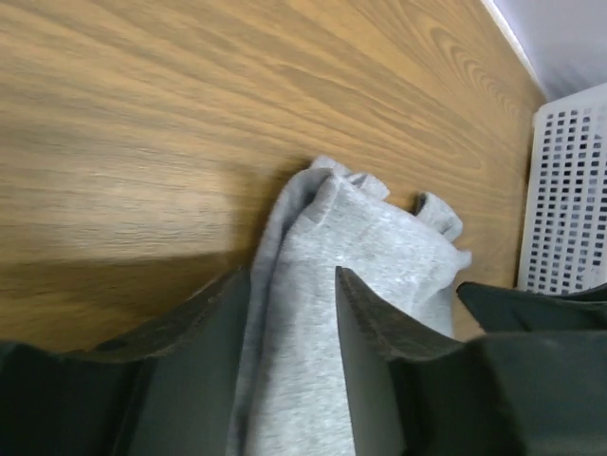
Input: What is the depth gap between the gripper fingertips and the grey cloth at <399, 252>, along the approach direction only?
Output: About 1.4 in, forward only.
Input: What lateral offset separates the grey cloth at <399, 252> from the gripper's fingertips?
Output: Probably 2.2 in right.
